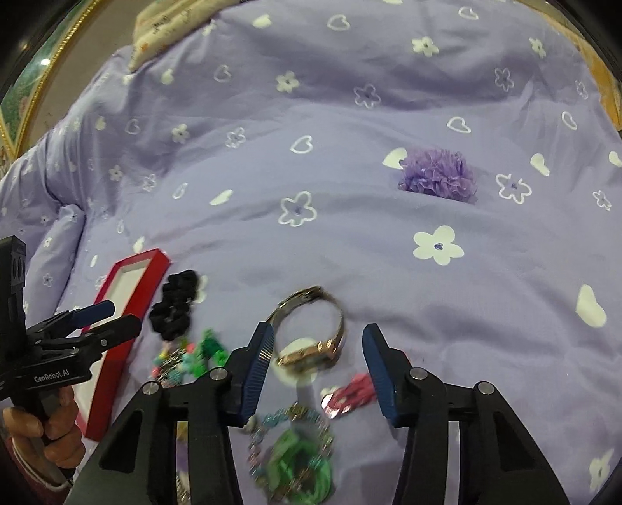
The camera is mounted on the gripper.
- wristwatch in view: yep
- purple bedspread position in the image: x=350, y=241
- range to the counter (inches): not found
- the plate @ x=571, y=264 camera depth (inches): not visible
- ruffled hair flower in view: yep
